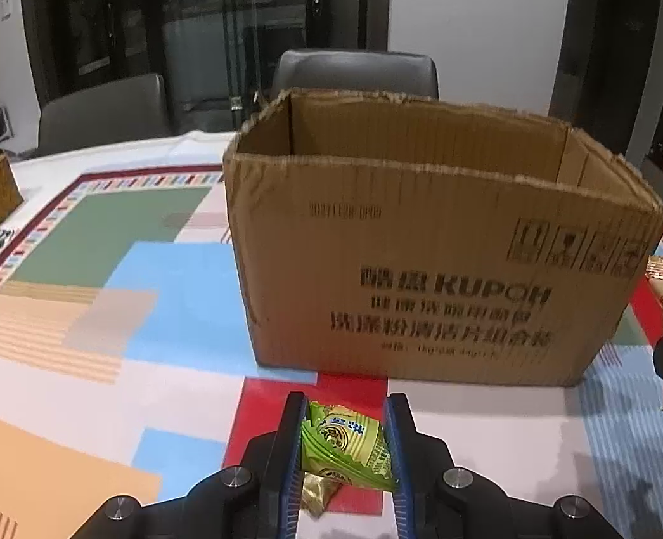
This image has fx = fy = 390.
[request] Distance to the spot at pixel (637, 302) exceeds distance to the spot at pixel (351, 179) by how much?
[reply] roughly 14.5 cm
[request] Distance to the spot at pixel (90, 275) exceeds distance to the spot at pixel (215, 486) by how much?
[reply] roughly 28.3 cm
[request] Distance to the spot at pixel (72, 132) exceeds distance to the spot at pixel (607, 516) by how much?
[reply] roughly 55.2 cm
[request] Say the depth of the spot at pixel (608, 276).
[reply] roughly 17.1 cm
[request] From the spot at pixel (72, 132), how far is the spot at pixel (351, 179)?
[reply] roughly 86.3 cm
